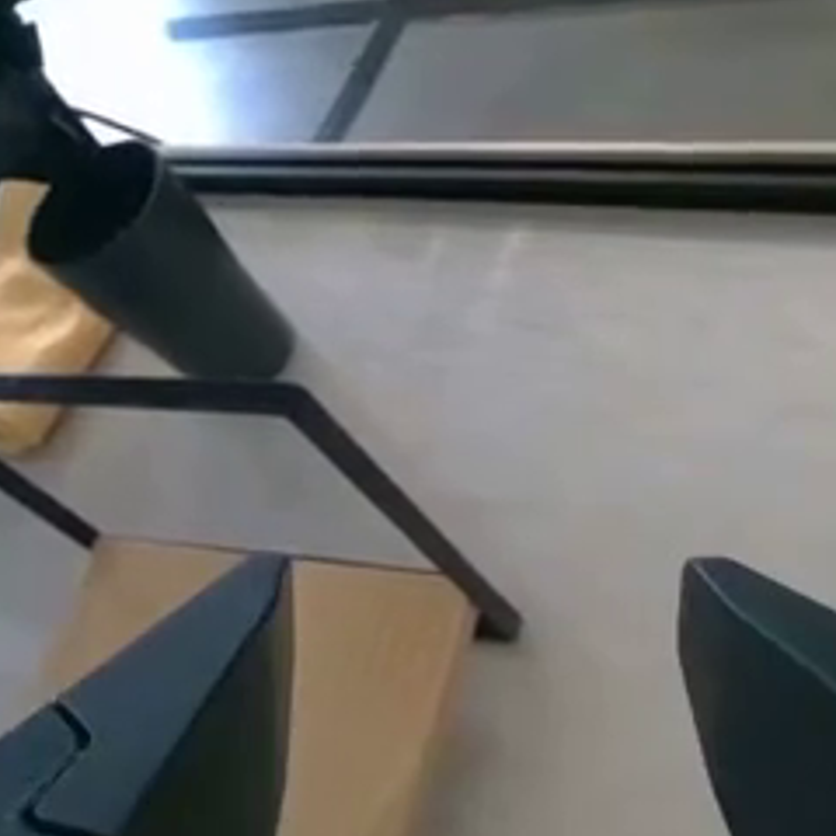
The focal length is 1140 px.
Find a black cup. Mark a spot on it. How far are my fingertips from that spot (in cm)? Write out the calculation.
Where the fingertips would meet: pixel (518, 607), depth ~ 10.9 cm
Black cup: pixel (123, 238), depth ~ 49.9 cm
Ahead = object depth - fingertip depth = 49.9 - 10.9 = 39.0 cm
Right of the fingertips ~ -13.5 cm
Down from the fingertips ~ -9.5 cm
Distance = sqrt(ahead**2 + right**2 + down**2) = sqrt(39.0**2 + (-13.5)**2 + (-9.5)**2) = 42.3 cm
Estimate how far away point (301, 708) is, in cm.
42.0
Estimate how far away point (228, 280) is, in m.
0.55
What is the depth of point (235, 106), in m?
2.43
